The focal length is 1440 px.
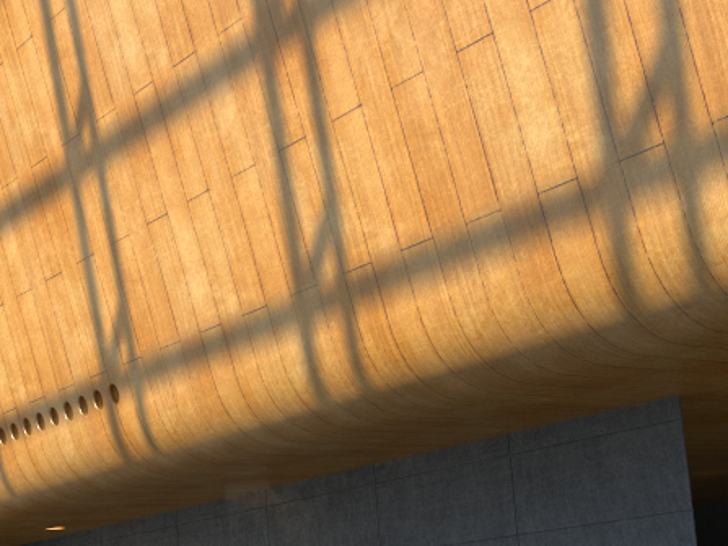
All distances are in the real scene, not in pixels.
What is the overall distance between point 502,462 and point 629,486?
1.25 meters

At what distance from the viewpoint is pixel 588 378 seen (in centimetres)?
813

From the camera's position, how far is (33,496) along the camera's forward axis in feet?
41.9

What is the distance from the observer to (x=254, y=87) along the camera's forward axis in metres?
9.05

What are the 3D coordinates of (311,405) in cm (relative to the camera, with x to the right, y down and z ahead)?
(-34, 86, 927)

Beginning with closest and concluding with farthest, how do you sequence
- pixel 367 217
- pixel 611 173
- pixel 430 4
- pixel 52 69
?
pixel 611 173
pixel 430 4
pixel 367 217
pixel 52 69

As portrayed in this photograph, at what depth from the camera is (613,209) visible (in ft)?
22.9

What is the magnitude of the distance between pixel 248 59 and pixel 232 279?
1472 millimetres

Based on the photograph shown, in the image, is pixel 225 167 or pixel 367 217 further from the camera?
pixel 225 167

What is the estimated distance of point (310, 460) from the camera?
35.8ft

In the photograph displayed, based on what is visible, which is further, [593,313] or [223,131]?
[223,131]

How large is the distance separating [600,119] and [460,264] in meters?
1.30

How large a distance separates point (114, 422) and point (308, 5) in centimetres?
410

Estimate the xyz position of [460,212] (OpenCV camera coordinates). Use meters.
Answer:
(0.52, -0.32, 7.80)

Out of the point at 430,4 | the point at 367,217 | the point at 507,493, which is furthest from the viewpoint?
the point at 507,493

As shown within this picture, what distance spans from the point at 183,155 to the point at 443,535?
3.42m

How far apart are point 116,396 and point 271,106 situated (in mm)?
3226

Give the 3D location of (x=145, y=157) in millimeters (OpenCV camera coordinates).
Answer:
(-1518, -799, 10153)

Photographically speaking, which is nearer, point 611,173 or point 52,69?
point 611,173

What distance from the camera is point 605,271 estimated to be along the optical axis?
7.09 meters

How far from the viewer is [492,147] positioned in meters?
7.54

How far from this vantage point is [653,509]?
9048mm

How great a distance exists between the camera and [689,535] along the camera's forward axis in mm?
8795
